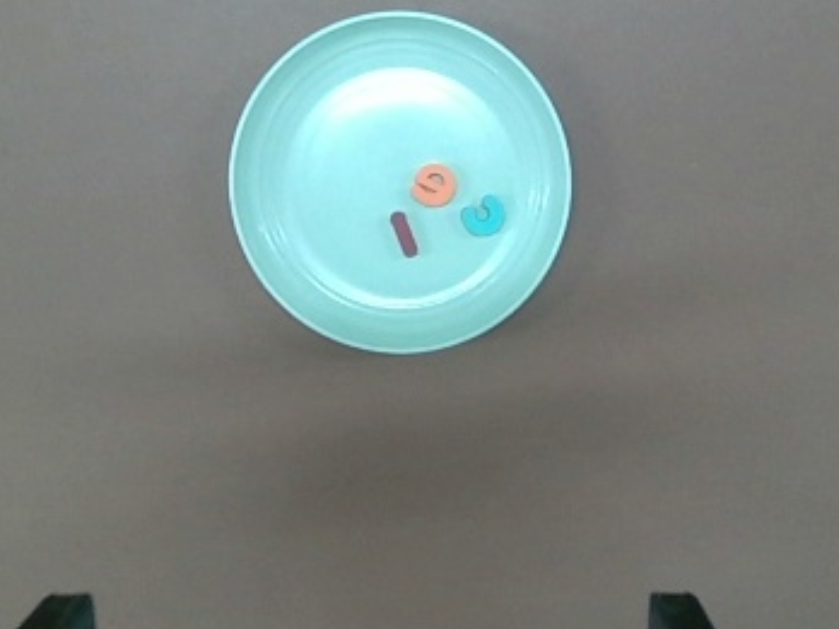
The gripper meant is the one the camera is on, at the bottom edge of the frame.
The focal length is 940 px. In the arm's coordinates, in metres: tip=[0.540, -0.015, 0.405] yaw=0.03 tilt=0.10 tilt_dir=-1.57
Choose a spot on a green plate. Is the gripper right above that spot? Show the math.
Green plate: pixel (382, 100)
Spot straight below the gripper: (419, 239)
Error right in the image ≈ -0.021 m
Error up in the image ≈ 0.084 m
Image right, in the arm's axes = (cos(yaw), sin(yaw)) = (cos(0.03), sin(0.03)) = (1.000, 0.030)
Image up, in the arm's axes = (-sin(yaw), cos(yaw)) = (-0.030, 1.000)
Move = error right × image right + error up × image up = -0.021 × (1.000, 0.030) + 0.084 × (-0.030, 1.000) = (-0.024, 0.083) m
Target = tip + move = (0.540, -0.015) + (-0.024, 0.083) = (0.516, 0.068) m
Distance to move = √((-0.024)² + 0.083²) = 0.086 m
Lined up (within 0.02 m)? 0.086 ≥ 0.02, so no
